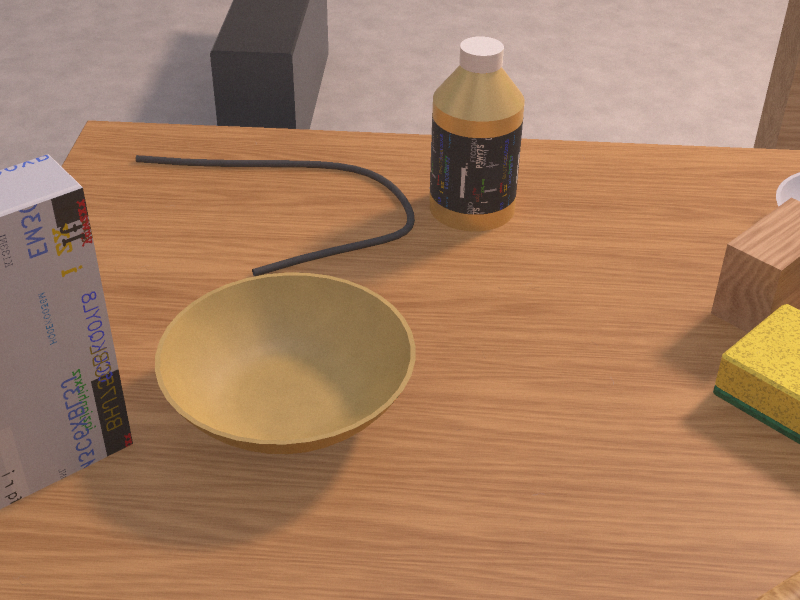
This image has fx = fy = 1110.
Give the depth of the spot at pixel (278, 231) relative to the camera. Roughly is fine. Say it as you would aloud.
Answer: eight hundred eighteen millimetres
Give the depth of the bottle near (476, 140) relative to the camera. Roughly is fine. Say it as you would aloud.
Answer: seven hundred seventy-two millimetres
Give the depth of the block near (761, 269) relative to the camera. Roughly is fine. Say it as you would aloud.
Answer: seven hundred two millimetres
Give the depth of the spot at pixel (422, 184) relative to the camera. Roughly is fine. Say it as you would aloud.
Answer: eight hundred seventy millimetres
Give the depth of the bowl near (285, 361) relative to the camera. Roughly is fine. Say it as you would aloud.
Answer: seven hundred millimetres
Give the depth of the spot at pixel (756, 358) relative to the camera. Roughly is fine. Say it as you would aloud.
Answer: six hundred sixty-four millimetres
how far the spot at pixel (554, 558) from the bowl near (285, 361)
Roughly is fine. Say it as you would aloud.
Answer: two hundred fourteen millimetres
